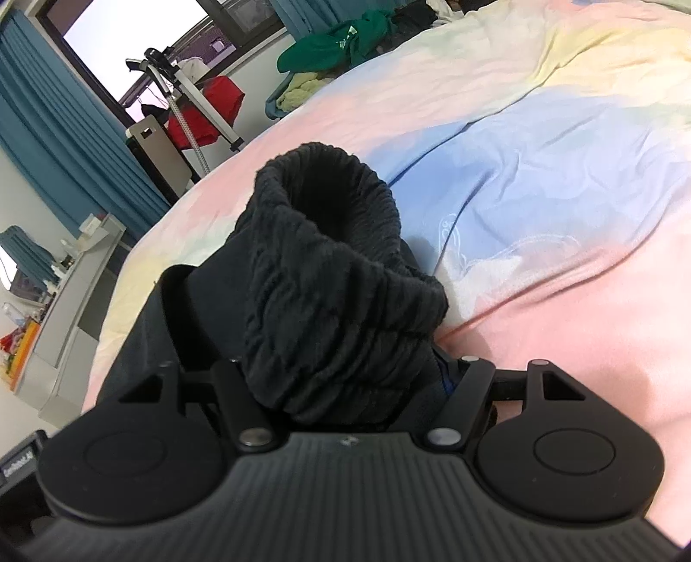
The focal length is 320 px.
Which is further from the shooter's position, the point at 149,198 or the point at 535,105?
the point at 149,198

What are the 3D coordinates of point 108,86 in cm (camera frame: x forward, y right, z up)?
(141.9, -166.0, 126.8)

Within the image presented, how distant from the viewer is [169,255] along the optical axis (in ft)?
1.701

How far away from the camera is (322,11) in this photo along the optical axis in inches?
52.27

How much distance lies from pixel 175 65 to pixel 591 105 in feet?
4.403

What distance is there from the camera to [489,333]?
0.174 meters

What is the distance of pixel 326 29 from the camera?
4.592 feet

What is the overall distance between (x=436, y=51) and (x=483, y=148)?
1.192 ft

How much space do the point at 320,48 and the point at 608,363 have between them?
5.624 ft

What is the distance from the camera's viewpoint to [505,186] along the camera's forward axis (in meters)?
0.226

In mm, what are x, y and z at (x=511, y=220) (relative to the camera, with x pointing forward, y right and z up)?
(205, 112, 37)

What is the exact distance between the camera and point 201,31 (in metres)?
1.406

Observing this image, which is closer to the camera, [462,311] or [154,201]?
[462,311]

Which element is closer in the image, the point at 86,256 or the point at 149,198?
the point at 86,256

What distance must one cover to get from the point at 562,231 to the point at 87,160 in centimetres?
234.7

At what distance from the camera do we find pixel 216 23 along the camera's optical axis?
1382 millimetres

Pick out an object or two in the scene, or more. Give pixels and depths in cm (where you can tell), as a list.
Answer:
- ribbed elastic waistband [337,281]
- red garment [224,98]: 124.1 cm
- desk [73,281]

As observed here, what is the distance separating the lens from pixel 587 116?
0.224 metres
